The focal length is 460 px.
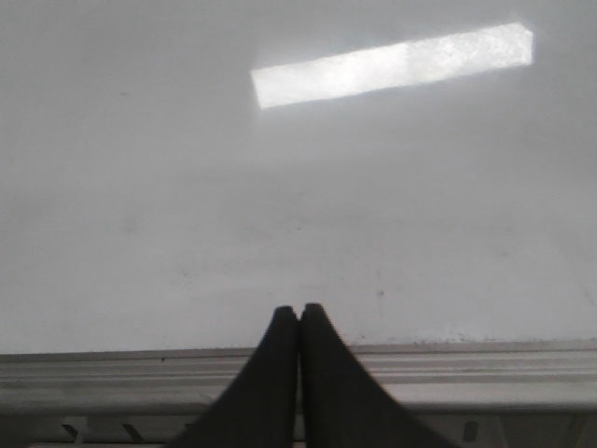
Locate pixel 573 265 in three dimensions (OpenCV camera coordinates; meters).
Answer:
(0.099, 0.019, 0.168)

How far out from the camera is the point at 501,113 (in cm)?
18.0

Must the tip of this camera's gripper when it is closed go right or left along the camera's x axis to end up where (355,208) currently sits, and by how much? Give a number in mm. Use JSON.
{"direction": "right", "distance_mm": 21}

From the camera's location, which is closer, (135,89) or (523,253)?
(523,253)

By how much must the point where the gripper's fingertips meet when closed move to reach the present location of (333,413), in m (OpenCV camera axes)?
(0.004, -0.002, -0.049)

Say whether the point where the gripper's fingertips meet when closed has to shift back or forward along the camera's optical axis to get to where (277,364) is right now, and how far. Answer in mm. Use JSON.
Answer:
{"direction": "back", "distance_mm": 33}

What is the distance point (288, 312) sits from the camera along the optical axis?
109 mm

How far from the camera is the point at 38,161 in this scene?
198mm

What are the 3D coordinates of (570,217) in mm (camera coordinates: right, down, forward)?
(100, 1, 172)

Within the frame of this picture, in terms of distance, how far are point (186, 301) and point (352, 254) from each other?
0.07m

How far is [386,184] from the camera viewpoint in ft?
0.60

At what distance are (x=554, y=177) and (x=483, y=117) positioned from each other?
0.04 metres

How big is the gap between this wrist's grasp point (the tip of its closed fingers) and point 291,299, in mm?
59

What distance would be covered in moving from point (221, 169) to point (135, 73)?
57mm

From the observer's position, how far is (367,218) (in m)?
0.18

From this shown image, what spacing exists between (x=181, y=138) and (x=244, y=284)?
0.07m

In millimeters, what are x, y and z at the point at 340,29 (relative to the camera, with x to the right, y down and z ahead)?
(15, -75, 186)

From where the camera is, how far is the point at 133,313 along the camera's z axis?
182 millimetres

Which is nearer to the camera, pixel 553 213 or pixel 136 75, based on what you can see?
pixel 553 213

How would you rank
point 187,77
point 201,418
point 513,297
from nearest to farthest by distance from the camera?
point 201,418
point 513,297
point 187,77

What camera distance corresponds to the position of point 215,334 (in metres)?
0.18

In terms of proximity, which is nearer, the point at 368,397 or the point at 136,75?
the point at 368,397

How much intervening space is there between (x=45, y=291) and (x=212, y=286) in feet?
0.23

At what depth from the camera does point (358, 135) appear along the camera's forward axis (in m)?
0.19

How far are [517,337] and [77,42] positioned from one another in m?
0.21

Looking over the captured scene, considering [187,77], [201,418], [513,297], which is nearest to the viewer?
[201,418]

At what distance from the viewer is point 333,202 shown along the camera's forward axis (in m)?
0.18
